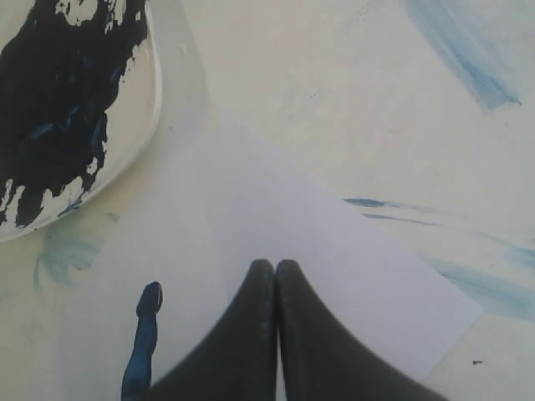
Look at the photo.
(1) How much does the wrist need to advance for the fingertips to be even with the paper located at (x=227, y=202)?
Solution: 4.8 in
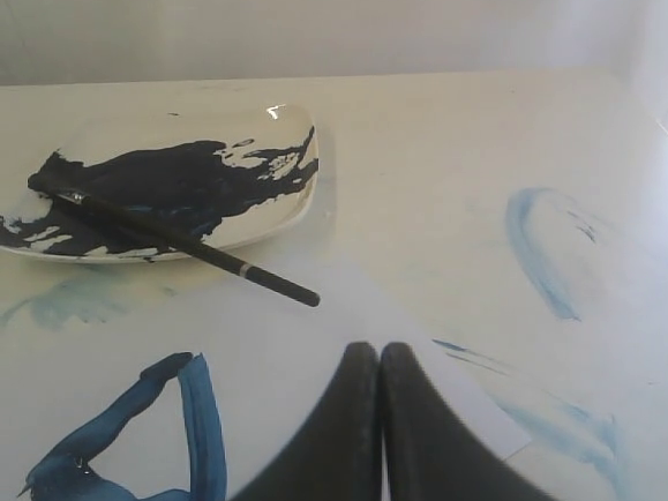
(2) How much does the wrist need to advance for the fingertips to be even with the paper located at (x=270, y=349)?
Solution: 7.2 in
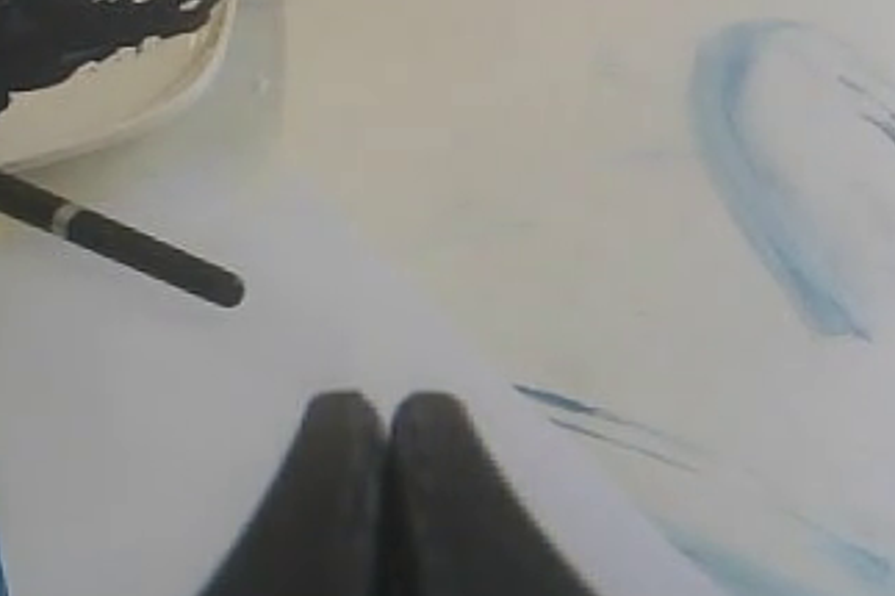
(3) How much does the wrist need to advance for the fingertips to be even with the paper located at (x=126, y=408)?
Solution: 7.2 in
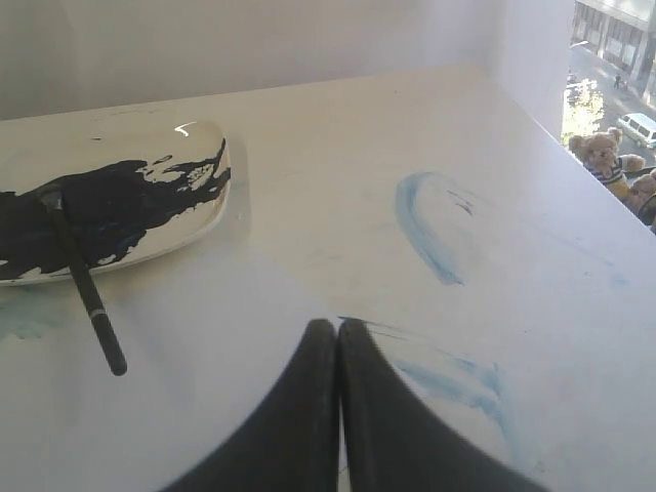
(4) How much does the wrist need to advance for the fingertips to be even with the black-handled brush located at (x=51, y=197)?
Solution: 13.8 in
